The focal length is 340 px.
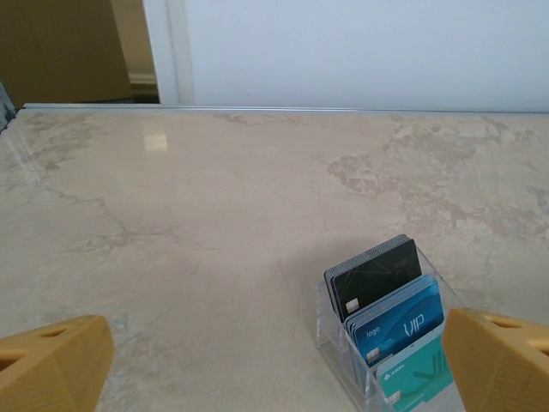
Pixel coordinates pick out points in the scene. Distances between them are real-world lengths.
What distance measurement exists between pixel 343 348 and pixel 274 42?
0.505 meters

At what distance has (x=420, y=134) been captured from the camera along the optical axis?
534mm

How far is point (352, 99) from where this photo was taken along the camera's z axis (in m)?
0.658

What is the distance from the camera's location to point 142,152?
458 millimetres

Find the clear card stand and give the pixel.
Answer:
(347,364)

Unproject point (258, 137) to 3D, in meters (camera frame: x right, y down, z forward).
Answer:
(-0.018, -0.098, 0.498)

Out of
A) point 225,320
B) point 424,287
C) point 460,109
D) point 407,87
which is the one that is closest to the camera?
point 424,287

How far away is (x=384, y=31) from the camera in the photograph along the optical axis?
1.865ft

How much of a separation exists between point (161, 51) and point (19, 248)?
38.9cm

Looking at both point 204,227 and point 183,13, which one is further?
point 183,13

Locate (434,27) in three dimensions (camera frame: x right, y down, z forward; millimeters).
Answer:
(281, -304, 569)

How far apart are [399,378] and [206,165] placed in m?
0.328

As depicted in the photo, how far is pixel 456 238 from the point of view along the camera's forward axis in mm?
382

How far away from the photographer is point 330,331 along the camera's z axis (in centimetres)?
25.4

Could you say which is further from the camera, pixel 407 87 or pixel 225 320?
pixel 407 87

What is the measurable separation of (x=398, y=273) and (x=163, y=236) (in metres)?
0.237

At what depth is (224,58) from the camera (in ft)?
1.918

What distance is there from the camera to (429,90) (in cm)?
65.6
